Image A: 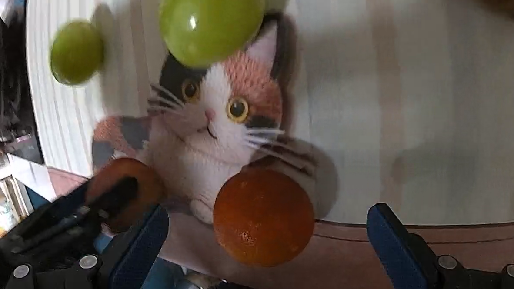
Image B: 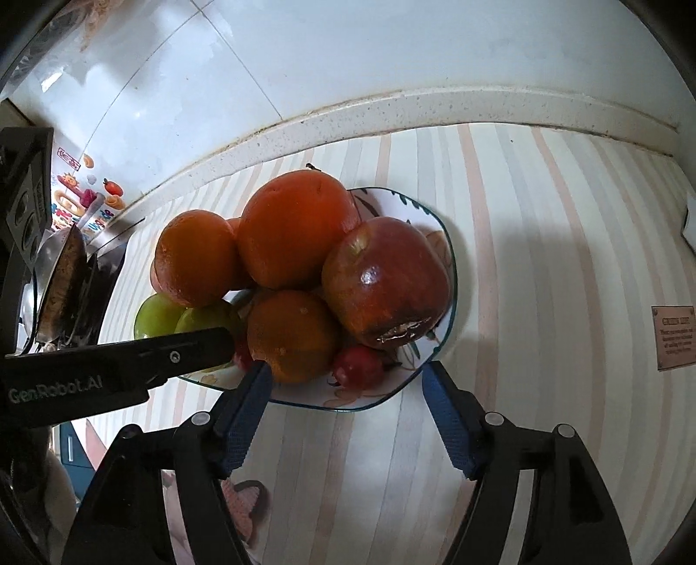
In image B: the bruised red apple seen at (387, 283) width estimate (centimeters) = 6
